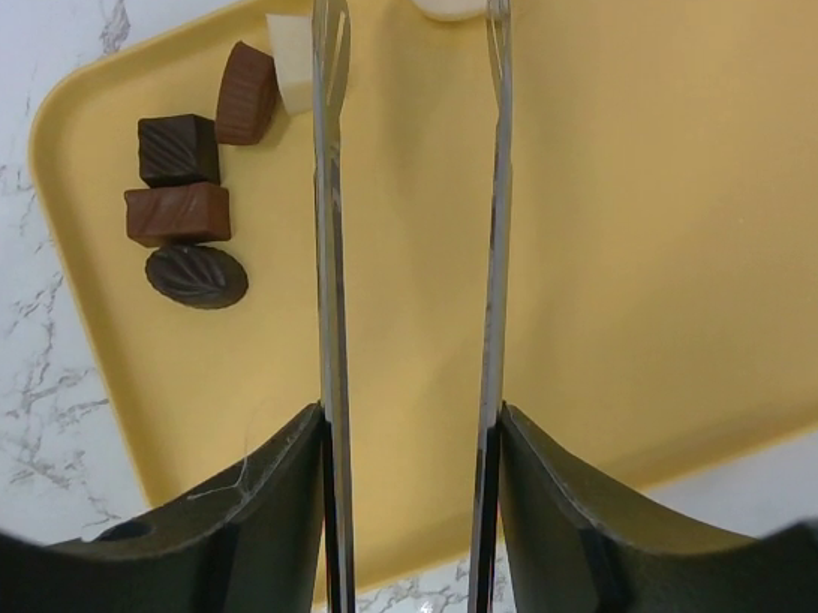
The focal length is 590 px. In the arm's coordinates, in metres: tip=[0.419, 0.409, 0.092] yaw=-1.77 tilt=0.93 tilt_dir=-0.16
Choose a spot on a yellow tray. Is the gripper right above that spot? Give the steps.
Yellow tray: pixel (706, 258)
Where the gripper would land: (421, 406)
Error right in the image ≈ 0.105 m
Error up in the image ≈ 0.054 m
Image right, in the arm's axes = (cos(yaw), sin(yaw)) = (cos(-1.77), sin(-1.77)) = (-0.198, -0.980)
Image up, in the arm's axes = (-sin(yaw), cos(yaw)) = (0.980, -0.198)
Move = error right × image right + error up × image up = 0.105 × (-0.198, -0.980) + 0.054 × (0.980, -0.198) = (0.032, -0.114) m
Goal = tip + move = (0.419, 0.409) + (0.032, -0.114) = (0.451, 0.295) m
Distance to move = √(0.032² + (-0.114)²) = 0.118 m
Lined up (within 0.02 m)? 0.118 ≥ 0.02, so no
